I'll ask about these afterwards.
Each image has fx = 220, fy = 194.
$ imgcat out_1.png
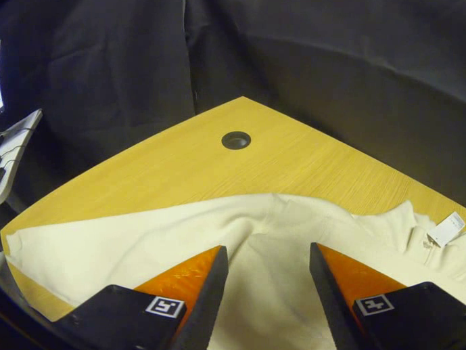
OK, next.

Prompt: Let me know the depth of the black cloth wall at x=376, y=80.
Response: 0.250 m.

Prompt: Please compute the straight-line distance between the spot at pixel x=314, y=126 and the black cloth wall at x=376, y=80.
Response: 0.185 m.

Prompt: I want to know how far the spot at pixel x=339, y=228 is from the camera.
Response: 0.237 m.

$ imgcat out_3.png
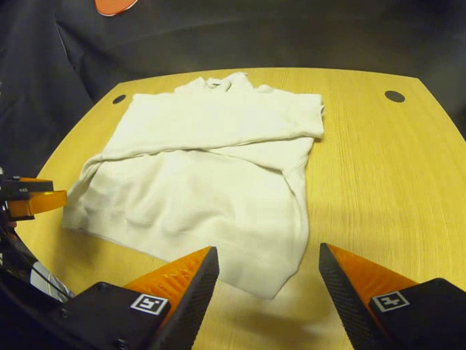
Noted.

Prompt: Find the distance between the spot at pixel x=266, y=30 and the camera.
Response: 0.456 m.

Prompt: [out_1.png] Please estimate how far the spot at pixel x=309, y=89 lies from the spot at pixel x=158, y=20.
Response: 0.525 m.

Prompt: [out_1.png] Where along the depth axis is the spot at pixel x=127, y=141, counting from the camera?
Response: 0.791 m.

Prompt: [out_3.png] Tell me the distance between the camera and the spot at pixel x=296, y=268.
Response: 0.224 m.

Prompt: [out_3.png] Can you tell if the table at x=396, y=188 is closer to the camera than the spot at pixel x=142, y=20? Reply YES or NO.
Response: YES.

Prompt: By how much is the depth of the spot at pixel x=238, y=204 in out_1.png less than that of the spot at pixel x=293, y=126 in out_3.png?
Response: 0.092 m.

